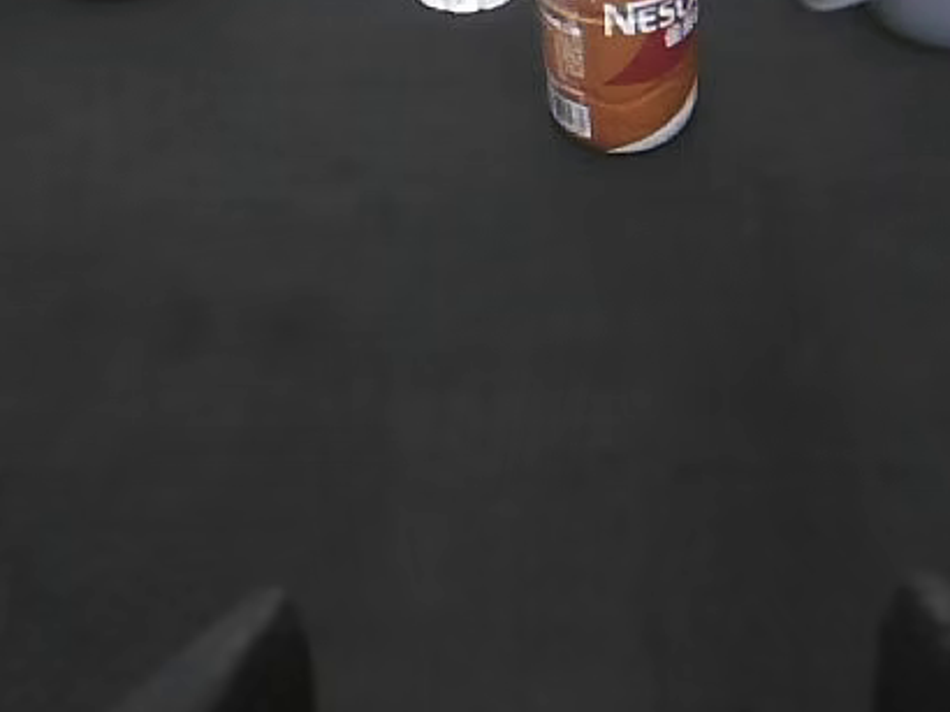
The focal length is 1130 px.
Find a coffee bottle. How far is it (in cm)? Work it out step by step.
Pixel: (617, 31)
Edge pixels: (541, 37), (693, 37)
Size in the image = 693 - 541 = 152 px
Physical size ≈ 5.1 cm
Distance from the camera = focal length · physical size / size in the image = 1130 · 5.1 / 152 = 37.9 cm
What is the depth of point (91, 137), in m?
0.42
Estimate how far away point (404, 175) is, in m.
0.40
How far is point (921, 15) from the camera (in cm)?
41.4
